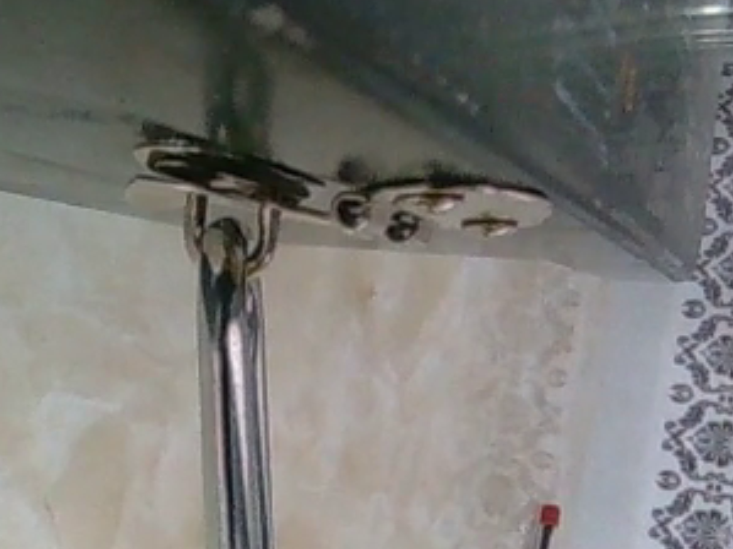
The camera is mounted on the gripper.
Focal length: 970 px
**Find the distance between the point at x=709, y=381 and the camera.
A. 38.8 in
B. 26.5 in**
B

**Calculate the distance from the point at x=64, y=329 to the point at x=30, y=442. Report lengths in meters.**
0.019 m

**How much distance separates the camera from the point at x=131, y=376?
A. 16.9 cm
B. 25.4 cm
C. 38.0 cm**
A

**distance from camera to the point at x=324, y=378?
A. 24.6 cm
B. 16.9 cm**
A

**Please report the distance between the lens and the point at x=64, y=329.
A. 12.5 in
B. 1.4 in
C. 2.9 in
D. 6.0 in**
D

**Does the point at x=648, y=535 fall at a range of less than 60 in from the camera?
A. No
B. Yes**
B

